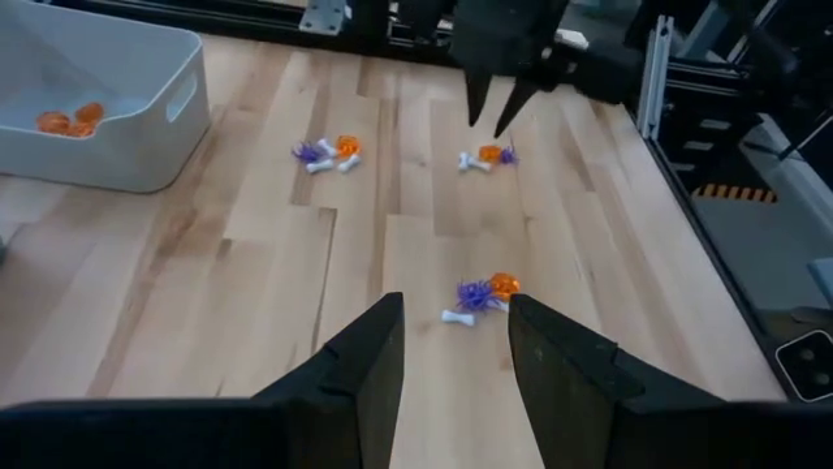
the small white bone at [452, 317] range from camera: 0.321 m
Up or down in image to aim the fingers at the small white bone at [452, 317]: down
